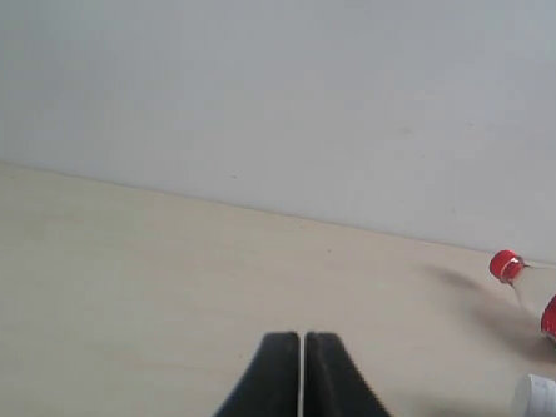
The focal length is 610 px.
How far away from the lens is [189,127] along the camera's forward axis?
0.658 meters

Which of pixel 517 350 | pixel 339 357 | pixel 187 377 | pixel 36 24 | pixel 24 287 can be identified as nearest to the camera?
pixel 339 357

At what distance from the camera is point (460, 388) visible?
47.5 centimetres

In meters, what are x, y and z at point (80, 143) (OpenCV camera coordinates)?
(-0.210, -0.069, 0.669)

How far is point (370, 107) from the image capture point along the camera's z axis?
64.4 centimetres

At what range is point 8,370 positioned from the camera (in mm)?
410

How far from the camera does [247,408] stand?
87 mm

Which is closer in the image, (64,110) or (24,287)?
(24,287)

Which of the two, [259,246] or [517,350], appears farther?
[259,246]

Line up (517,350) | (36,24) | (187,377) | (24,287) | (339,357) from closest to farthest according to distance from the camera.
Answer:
(339,357) → (187,377) → (24,287) → (517,350) → (36,24)

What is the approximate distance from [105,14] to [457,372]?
46.0 cm

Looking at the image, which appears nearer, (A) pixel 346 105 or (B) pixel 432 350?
(B) pixel 432 350

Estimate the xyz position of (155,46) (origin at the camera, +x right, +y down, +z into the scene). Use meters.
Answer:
(-0.121, -0.160, 0.619)

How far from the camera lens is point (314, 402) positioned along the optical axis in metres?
0.090

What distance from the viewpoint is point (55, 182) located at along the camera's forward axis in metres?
0.674

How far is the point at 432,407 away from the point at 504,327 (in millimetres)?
160

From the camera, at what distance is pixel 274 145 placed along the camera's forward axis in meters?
0.666

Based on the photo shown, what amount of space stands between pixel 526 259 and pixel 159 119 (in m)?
0.454

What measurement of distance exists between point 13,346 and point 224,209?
0.992ft

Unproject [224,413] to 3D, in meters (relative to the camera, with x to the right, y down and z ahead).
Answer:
(-0.007, 0.029, 0.086)

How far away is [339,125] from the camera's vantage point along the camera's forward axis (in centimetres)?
65.4

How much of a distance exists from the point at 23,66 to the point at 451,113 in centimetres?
43.9

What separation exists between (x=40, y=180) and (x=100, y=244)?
0.482 ft
